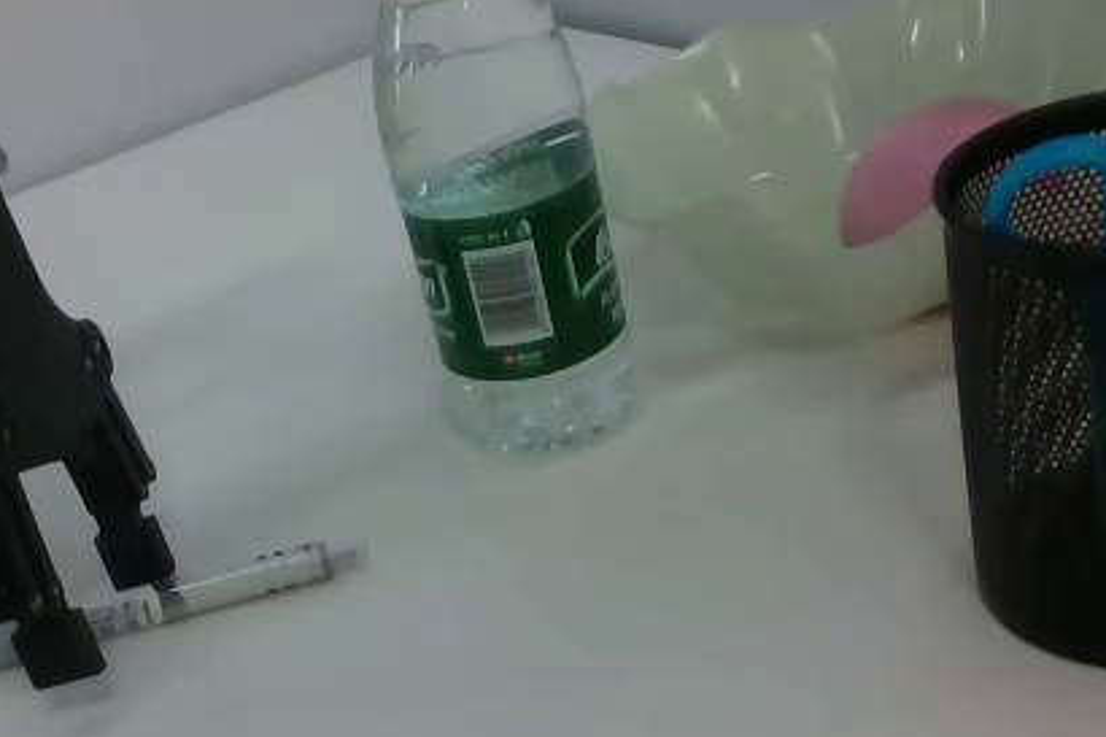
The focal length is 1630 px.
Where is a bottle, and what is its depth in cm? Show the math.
Location: (478, 87)
Edge pixels: (389, 162), (582, 124)
Apparent span = √((582 - 389)² + (162 - 124)²) = 197 px
Real span ≈ 5.6 cm
Depth = focal length · real span / apparent span = 1630 · 5.6 / 197 = 46.3 cm
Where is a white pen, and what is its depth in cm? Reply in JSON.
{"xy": [308, 565], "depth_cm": 46.6}
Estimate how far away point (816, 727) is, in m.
0.368
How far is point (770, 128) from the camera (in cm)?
63.1
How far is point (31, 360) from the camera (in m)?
0.421
